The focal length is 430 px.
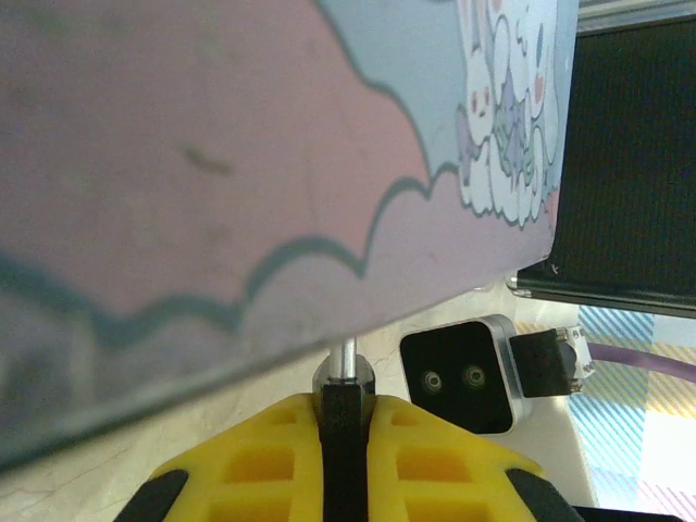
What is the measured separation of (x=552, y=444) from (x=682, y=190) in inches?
13.21

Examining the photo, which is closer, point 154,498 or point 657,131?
point 154,498

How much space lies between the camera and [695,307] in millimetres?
349

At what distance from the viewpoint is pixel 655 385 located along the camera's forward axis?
1.783 feet

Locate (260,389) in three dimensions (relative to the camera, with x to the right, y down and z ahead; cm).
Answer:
(-2.6, 4.0, 13.5)

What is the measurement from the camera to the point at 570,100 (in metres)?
0.447

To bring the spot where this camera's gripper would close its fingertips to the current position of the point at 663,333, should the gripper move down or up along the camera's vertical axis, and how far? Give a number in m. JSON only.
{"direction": "down", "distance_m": 0.056}

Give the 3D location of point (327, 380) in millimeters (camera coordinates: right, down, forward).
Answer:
(-3, 22, 79)

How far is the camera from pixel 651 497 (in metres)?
0.531

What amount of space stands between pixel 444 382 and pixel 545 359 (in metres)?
0.038

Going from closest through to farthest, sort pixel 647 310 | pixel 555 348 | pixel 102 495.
pixel 102 495 < pixel 555 348 < pixel 647 310

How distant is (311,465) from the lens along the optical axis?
6.4 cm

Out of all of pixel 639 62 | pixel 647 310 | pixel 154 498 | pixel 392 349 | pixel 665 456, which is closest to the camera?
pixel 154 498

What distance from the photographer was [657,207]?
1.235 ft

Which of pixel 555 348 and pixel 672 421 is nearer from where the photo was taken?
pixel 555 348

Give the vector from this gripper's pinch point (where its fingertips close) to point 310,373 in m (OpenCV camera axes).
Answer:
(-0.012, 0.006, 0.065)

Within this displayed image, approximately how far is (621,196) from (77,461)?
451 mm

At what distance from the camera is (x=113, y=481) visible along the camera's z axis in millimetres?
94

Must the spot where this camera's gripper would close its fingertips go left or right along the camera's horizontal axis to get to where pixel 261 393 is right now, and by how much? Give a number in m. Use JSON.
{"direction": "left", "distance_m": 0.026}

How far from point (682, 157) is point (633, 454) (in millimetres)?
387

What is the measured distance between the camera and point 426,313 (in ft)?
0.861

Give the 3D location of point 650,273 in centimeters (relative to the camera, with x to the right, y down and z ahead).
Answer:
(26.6, 1.0, 36.4)

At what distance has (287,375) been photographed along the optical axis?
0.146 m

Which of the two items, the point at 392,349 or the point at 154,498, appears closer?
the point at 154,498

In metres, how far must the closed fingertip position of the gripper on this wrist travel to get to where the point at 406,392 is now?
0.162

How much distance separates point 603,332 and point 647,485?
194 millimetres

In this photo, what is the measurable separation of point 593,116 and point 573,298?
0.186 metres
